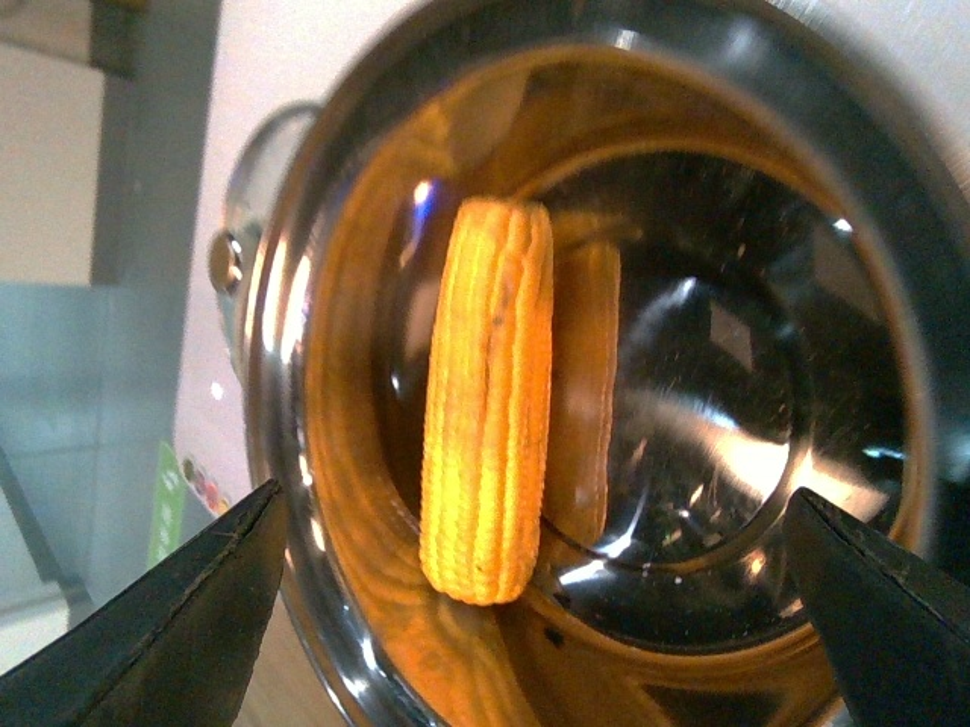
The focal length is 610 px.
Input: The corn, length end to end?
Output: Best guess, 152 millimetres.
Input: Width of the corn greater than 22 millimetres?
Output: yep
